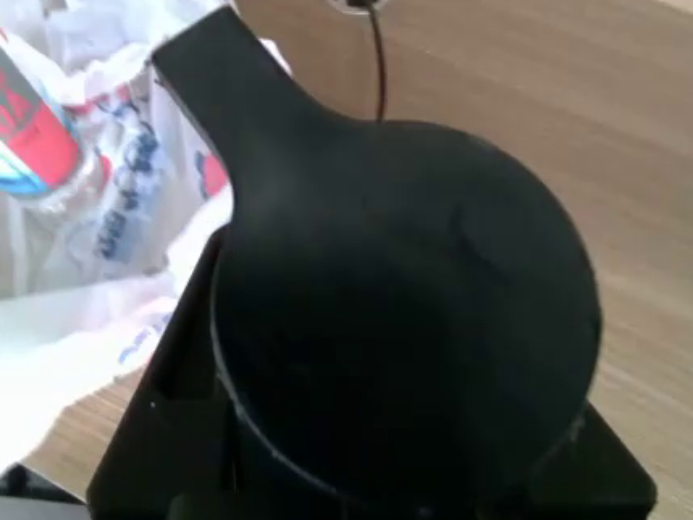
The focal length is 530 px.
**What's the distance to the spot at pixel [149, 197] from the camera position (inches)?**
13.4 in

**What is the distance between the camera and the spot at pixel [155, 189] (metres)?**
0.342 m

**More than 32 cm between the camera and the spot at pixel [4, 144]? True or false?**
false

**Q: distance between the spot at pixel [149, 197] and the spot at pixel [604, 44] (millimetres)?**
354 mm

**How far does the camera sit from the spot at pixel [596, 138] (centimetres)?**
39.4 cm

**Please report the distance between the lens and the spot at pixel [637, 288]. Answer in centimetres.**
36.0 cm

